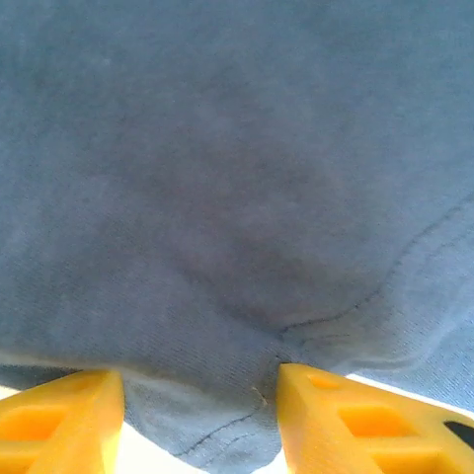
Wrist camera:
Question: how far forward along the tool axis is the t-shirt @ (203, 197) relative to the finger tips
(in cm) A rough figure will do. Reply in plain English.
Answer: Something like 1 cm.

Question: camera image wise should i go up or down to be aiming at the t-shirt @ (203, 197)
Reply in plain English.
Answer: It's up.

